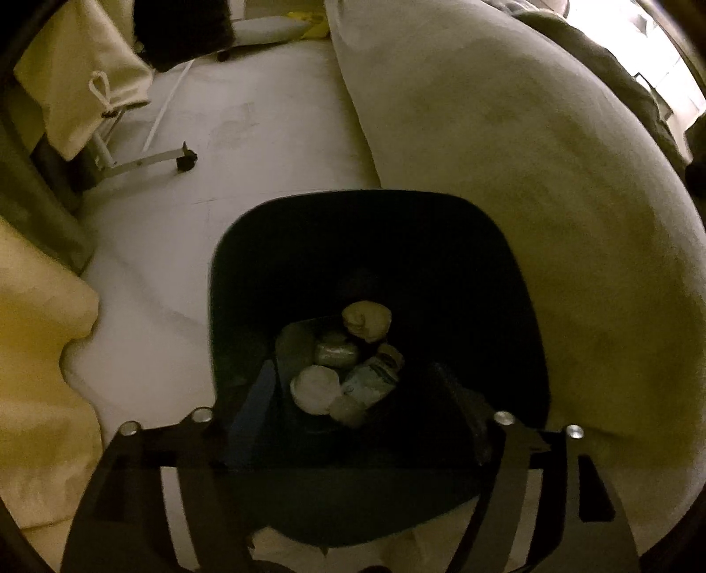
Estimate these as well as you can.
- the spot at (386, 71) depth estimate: 0.340m
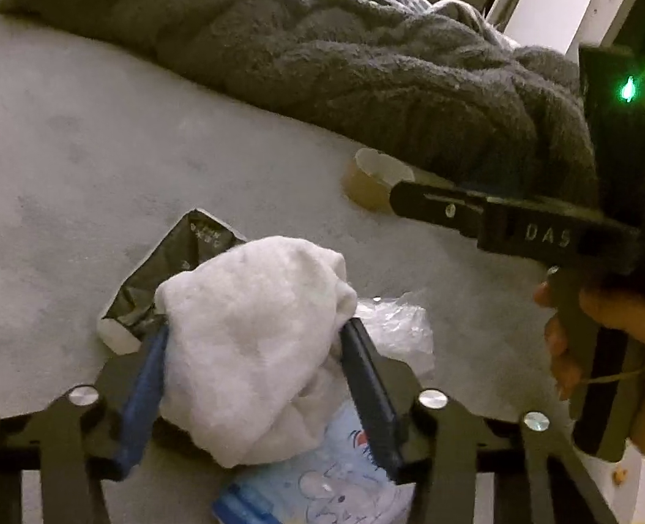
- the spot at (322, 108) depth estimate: 0.263m
